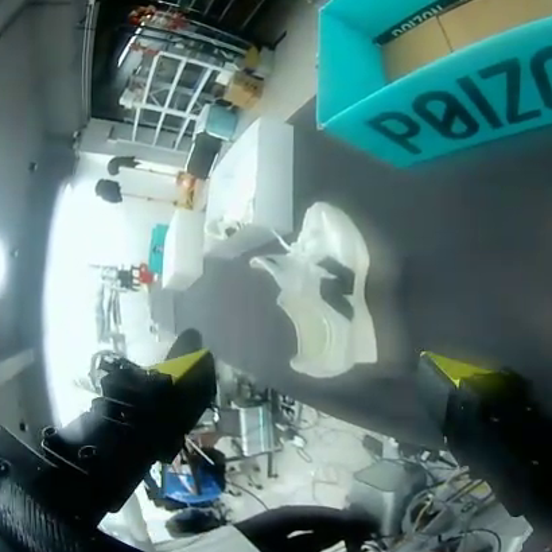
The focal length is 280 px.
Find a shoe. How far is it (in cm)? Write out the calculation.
Pixel: (321, 276)
Opposite edges: (300, 233), (353, 365)
Apparent span = √((353 - 300)² + (365 - 233)²) = 142 px
Actual span ≈ 22.4 cm
Distance = focal length · actual span / apparent span = 280 · 22.4 / 142 = 44.2 cm
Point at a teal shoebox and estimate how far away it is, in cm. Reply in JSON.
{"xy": [434, 102], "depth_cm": 24.3}
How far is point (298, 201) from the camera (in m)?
0.627
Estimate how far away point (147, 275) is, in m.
3.531
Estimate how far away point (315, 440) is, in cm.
160.2
